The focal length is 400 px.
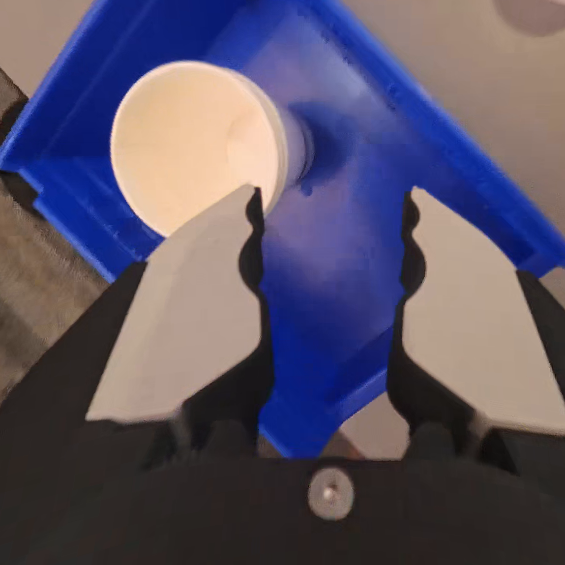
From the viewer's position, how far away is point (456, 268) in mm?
87

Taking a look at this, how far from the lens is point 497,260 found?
0.291 feet

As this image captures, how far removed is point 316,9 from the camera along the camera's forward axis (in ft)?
0.67

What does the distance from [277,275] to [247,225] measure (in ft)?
0.79

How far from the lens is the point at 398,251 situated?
306mm

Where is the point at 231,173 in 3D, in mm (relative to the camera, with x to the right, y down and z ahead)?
(-25, -57, 201)

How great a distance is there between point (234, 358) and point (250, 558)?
1.19 inches

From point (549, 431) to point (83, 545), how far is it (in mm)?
63

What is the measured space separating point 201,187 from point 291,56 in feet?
0.48

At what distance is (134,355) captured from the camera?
0.08 meters

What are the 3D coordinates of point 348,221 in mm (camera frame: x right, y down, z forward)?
(54, -51, 310)

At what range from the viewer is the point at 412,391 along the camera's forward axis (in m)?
0.07

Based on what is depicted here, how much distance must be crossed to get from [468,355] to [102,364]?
0.210 ft

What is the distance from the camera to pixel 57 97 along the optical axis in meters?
0.24

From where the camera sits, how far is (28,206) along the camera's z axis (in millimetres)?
1251

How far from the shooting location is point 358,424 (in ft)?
1.25

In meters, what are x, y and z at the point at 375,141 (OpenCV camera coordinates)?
(0.071, -0.108, 0.280)
